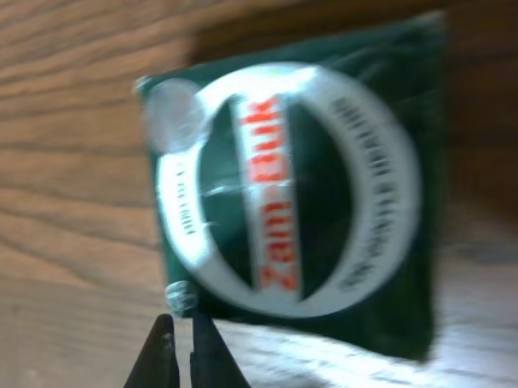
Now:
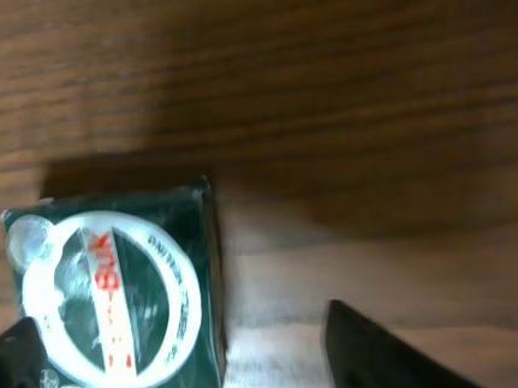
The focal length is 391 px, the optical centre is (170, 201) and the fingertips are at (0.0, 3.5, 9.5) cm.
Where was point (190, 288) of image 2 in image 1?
[402, 179]
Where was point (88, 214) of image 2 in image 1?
[249, 70]
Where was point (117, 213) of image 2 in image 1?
[291, 64]
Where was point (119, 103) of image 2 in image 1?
out of view
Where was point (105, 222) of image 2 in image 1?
[272, 80]
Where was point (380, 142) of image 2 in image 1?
out of view
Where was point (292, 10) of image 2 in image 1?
out of view
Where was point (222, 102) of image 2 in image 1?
out of view
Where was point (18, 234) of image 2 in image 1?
[156, 105]
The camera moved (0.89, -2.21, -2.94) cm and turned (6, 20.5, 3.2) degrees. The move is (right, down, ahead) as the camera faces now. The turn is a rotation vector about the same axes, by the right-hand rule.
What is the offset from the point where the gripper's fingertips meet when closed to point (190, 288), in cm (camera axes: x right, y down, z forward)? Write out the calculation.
Same point in image 1: (402, 179)
Lens distortion: small
Corrected for the turn = (402, 179) rotated by (-6, -20.5, -3.2) degrees = (240, 213)
Disparity in y = 213 - 288 = -75 px
Pixels from centre = 213 - 201 = 12 px
Depth = (focal length * move down - pixels from centre * move ahead) / disparity = (391 * (-2.21) - 12 * (-2.94)) / (-75) = (-864.11 - (-35.28)) / (-75) = -828.83 / (-75) = 11.1 cm
Right of the camera = (x - centre x) * depth / focal length = (190 - 170) * 11.1 / 391 = 0.6 cm
Down from the camera = (y - centre y) * depth / focal length = (288 - 201) * 11.1 / 391 = 2.5 cm
From the fingertips = (right, down, depth) - fingertips = (0.6, 2.5, 11.1) - (0.0, 3.5, 9.5) = (0.6, -1.0, 1.6) cm
Would closing now pinch that exact spot? no
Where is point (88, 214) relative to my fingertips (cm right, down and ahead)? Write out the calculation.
Same point in image 1: (249, 70)
Lens distortion: small
Corrected for the turn = (249, 70) rotated by (-6, -20.5, -3.2) degrees = (101, 115)
Disparity in y = 115 - 214 = -99 px
Pixels from centre = 115 - 201 = -86 px
Depth = (focal length * move down - pixels from centre * move ahead) / disparity = (391 * (-2.21) - (-86) * (-2.94)) / (-99) = (-864.11 - 252.84) / (-99) = -1116.95 / (-99) = 11.3 cm
Right of the camera = (x - centre x) * depth / focal length = (88 - 170) * 11.3 / 391 = -2.4 cm
Down from the camera = (y - centre y) * depth / focal length = (214 - 201) * 11.3 / 391 = 0.4 cm
From the fingertips = (right, down, depth) - fingertips = (-2.4, 0.4, 11.3) - (0.0, 3.5, 9.5) = (-2.4, -3.1, 1.8) cm
Would closing now pinch that exact spot? no
